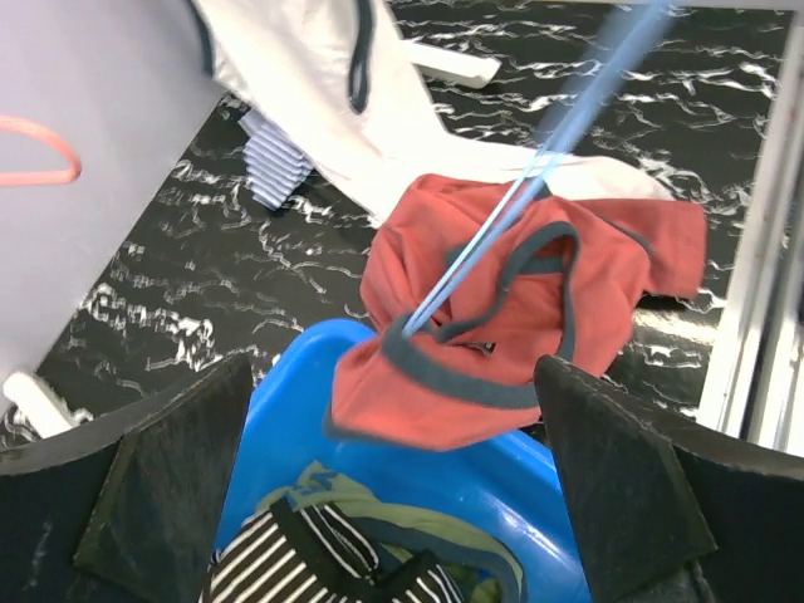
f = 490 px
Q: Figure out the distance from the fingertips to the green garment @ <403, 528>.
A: ~26.5 cm
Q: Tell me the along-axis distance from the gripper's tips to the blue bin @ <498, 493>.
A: ~6.4 cm
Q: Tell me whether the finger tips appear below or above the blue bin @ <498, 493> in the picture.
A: Above
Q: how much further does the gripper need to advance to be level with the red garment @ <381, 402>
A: ~4.9 cm
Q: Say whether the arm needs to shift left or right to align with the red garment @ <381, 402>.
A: Left
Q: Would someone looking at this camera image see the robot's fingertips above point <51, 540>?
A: Yes
